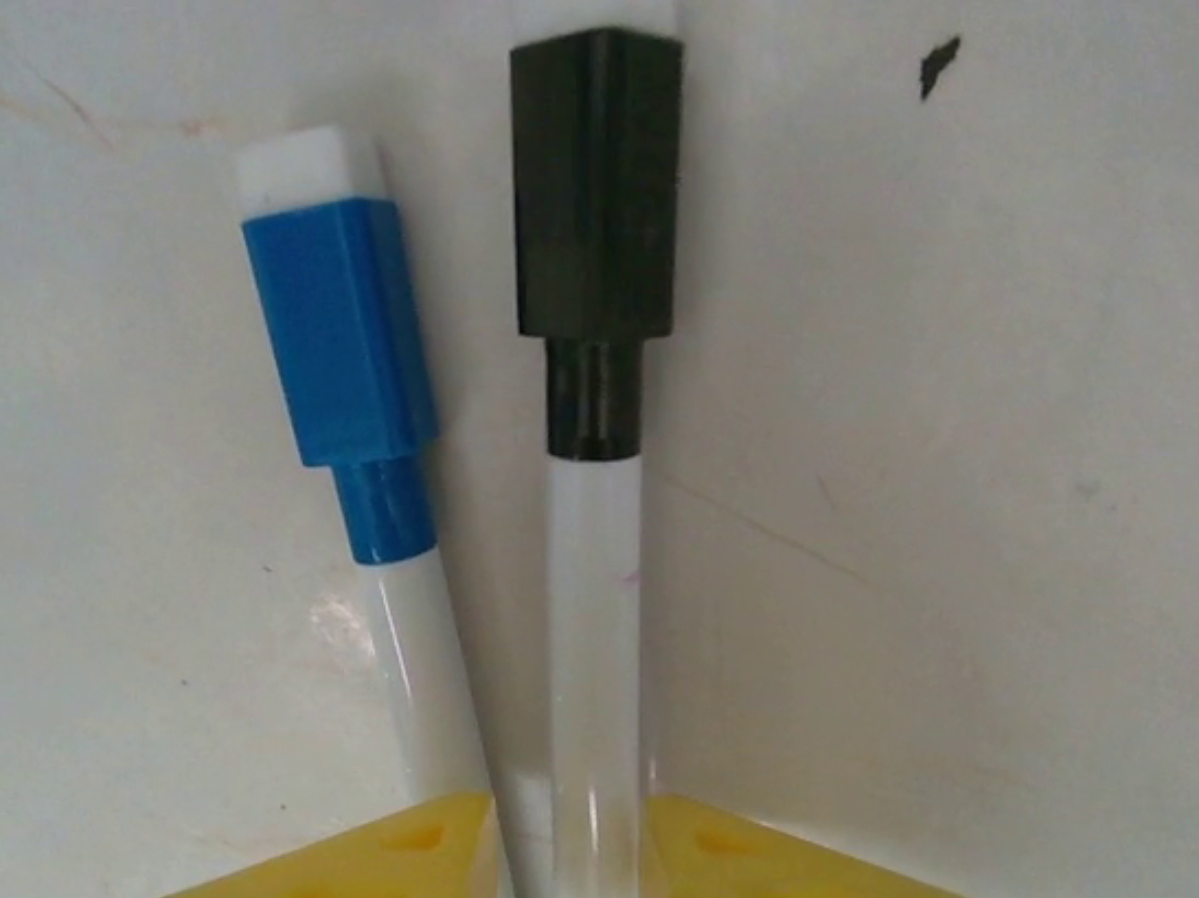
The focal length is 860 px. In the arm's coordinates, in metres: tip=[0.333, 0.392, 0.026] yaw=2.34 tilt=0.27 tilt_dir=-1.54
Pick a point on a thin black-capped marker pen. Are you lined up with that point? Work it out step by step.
Thin black-capped marker pen: at (595, 701)
Spot straight below the gripper: (569, 833)
Error right in the picture ~ 0.003 m
Error up in the picture ~ 0.017 m
Picture right, in the arm's axes = (cos(yaw), sin(yaw)) = (cos(2.34), sin(2.34)) = (-0.696, 0.718)
Picture up, in the arm's axes = (-sin(yaw), cos(yaw)) = (-0.718, -0.696)
Move = error right * picture right + error up * picture up = 0.003 * (-0.696, 0.718) + 0.017 * (-0.718, -0.696) = (-0.014, -0.010) m
Goal = tip + move = (0.333, 0.392) + (-0.014, -0.010) = (0.319, 0.382) m
Distance to move = sqrt((-0.014)**2 + (-0.010)**2) = 0.017 m
Lined up (within 0.02 m)? 0.017 < 0.02, so yes
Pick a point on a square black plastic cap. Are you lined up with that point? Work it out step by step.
Square black plastic cap: at (597, 187)
Spot straight below the gripper: (569, 833)
Error right in the picture ~ 0.003 m
Error up in the picture ~ 0.065 m
Picture right, in the arm's axes = (cos(yaw), sin(yaw)) = (cos(2.34), sin(2.34)) = (-0.696, 0.718)
Picture up, in the arm's axes = (-sin(yaw), cos(yaw)) = (-0.718, -0.696)
Move = error right * picture right + error up * picture up = 0.003 * (-0.696, 0.718) + 0.065 * (-0.718, -0.696) = (-0.049, -0.043) m
Goal = tip + move = (0.333, 0.392) + (-0.049, -0.043) = (0.284, 0.349) m
Distance to move = sqrt((-0.049)**2 + (-0.043)**2) = 0.065 m
Lined up (within 0.02 m)? 0.065 >= 0.02, so no
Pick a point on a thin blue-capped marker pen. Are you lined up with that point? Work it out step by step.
Thin blue-capped marker pen: at (419, 658)
Spot straight below the gripper: (569, 833)
Error right in the picture ~ -0.018 m
Error up in the picture ~ 0.017 m
Picture right, in the arm's axes = (cos(yaw), sin(yaw)) = (cos(2.34), sin(2.34)) = (-0.696, 0.718)
Picture up, in the arm's axes = (-sin(yaw), cos(yaw)) = (-0.718, -0.696)
Move = error right * picture right + error up * picture up = -0.018 * (-0.696, 0.718) + 0.017 * (-0.718, -0.696) = (0.000, -0.025) m
Goal = tip + move = (0.333, 0.392) + (0.000, -0.025) = (0.333, 0.367) m
Distance to move = sqrt(0.000**2 + (-0.025)**2) = 0.025 m
Lined up (within 0.02 m)? 0.025 >= 0.02, so no
